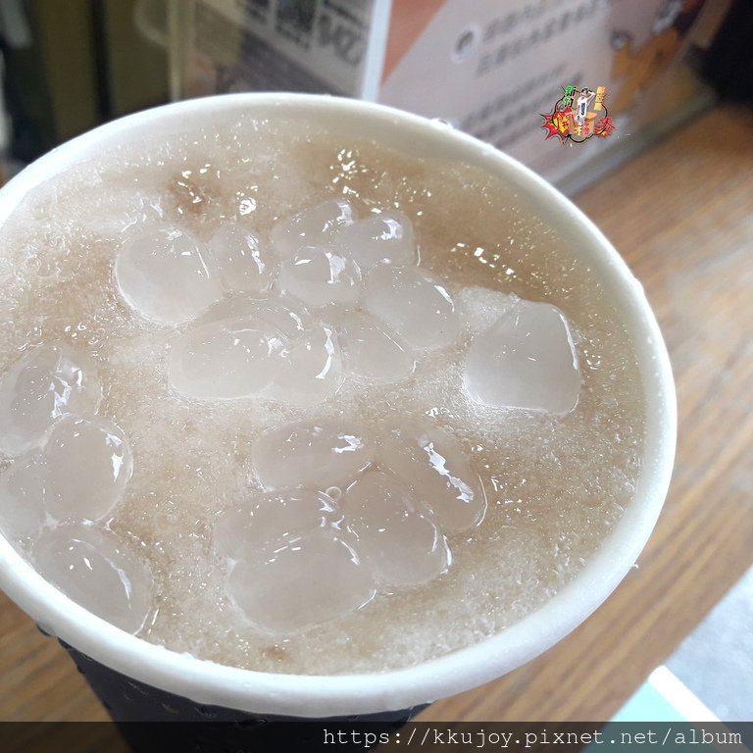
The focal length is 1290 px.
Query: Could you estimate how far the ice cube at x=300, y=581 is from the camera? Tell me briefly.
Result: The estimated depth of the ice cube at x=300, y=581 from the camera is 16.0 centimeters.
